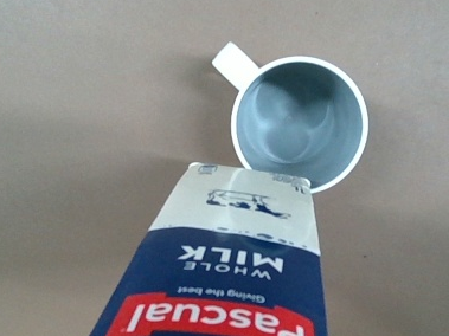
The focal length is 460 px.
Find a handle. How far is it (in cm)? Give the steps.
Pixel: (231, 62)
Edges: (225, 76), (246, 55)
Size in pixels = √((246 − 225)² + (76 − 55)²) = 30 px
Actual size ≈ 2.2 cm
Depth = focal length × actual size / size in pixels = 460 × 2.2 / 30 = 33.7 cm
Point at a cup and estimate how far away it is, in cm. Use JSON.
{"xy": [300, 123], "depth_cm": 36.0}
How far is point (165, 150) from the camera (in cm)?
37.8
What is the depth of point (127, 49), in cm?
35.6
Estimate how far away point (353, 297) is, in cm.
41.0
